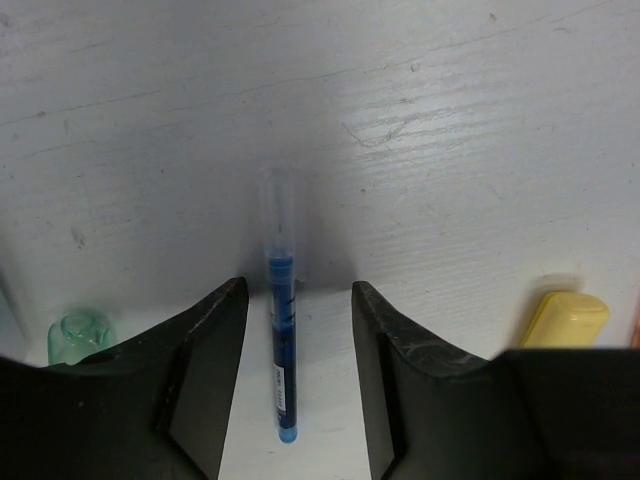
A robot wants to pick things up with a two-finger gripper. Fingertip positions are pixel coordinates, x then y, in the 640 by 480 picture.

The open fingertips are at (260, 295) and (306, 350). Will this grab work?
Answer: No

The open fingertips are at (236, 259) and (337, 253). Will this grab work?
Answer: No

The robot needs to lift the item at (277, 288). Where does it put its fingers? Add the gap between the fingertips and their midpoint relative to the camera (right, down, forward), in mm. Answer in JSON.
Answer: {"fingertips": [[249, 361], [319, 357]], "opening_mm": 31, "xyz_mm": [-12, 51, 172]}

